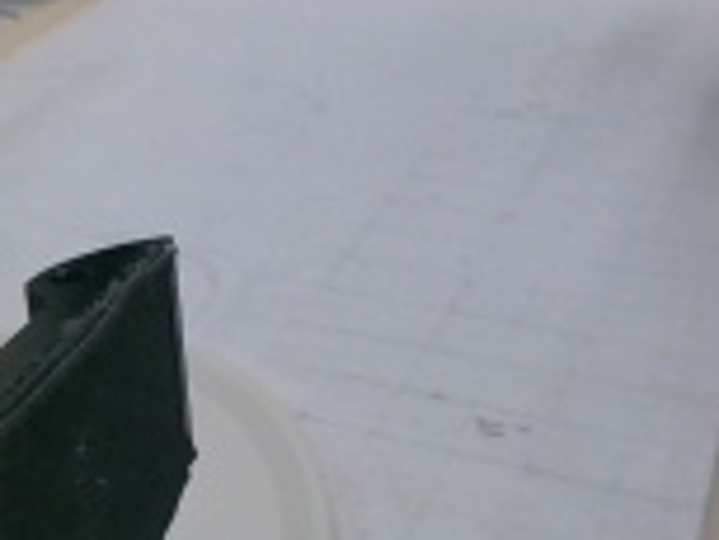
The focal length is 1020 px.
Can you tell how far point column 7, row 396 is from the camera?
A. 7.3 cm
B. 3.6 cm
A
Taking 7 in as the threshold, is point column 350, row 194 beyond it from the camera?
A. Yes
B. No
A
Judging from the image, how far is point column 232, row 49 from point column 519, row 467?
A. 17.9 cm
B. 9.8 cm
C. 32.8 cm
C
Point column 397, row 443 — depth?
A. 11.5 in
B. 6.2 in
A
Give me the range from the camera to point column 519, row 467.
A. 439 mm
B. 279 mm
B
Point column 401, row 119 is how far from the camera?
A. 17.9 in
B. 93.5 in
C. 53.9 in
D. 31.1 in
A
